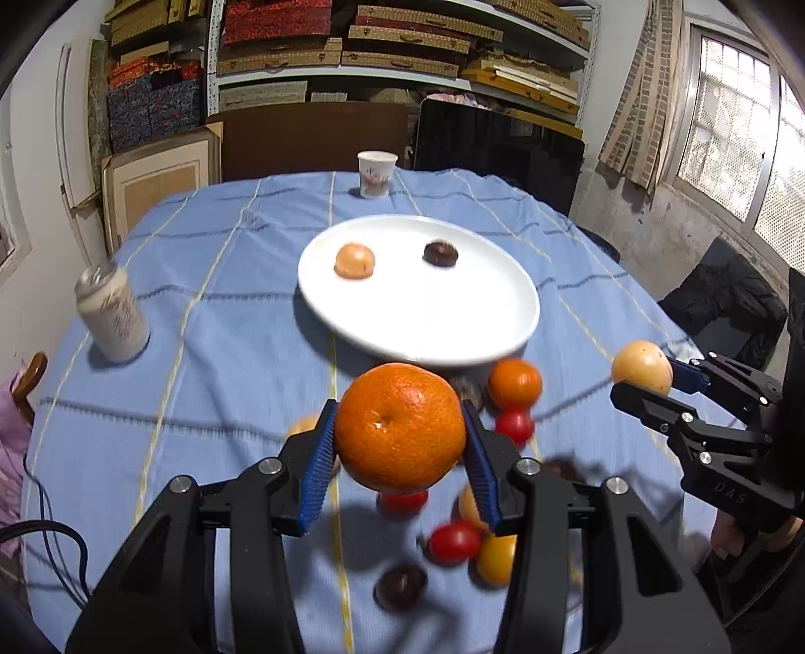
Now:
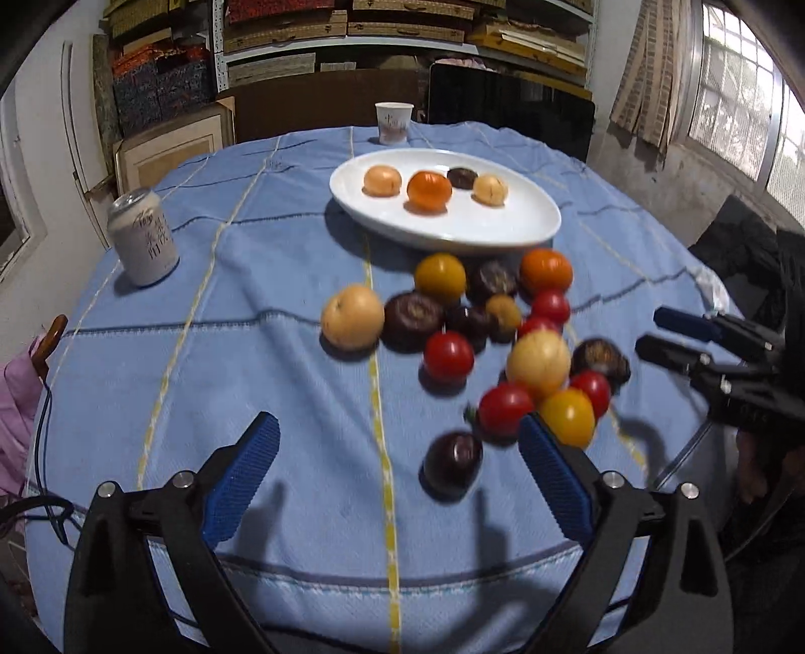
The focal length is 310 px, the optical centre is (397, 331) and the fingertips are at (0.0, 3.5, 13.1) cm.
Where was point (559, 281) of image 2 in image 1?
[527, 400]
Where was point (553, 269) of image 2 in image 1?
[521, 386]
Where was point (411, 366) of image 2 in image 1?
[369, 494]
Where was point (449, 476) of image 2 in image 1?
[396, 603]
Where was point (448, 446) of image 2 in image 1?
[396, 583]
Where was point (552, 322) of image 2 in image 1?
[515, 442]
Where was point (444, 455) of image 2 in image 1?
[392, 589]
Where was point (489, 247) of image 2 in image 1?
[457, 365]
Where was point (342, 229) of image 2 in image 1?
[310, 320]
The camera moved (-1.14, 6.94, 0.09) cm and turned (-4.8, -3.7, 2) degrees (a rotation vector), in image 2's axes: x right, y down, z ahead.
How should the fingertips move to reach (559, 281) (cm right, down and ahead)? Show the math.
In image 1: (527, 400)
Lens distortion: too large to triangulate
Depth: about 22.0 cm
Right of the camera: about 12.8 cm
Down from the camera: about -4.0 cm
Offset = (right, down, depth) - fingertips = (12.8, -4.0, 22.0) - (0.0, 3.5, 13.1) = (12.8, -7.5, 8.9) cm
Between the fingers? no
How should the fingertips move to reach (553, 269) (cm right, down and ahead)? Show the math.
In image 1: (521, 386)
Lens distortion: too large to triangulate
Depth: about 22.0 cm
Right of the camera: about 12.3 cm
Down from the camera: about -4.9 cm
Offset = (right, down, depth) - fingertips = (12.3, -4.9, 22.0) - (0.0, 3.5, 13.1) = (12.3, -8.4, 8.9) cm
Between the fingers? no
